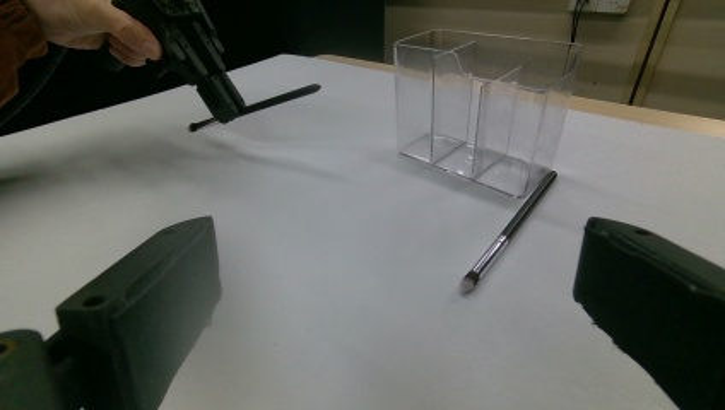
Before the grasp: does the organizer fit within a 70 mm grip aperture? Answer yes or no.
no

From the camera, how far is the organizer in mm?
253 mm, roughly.

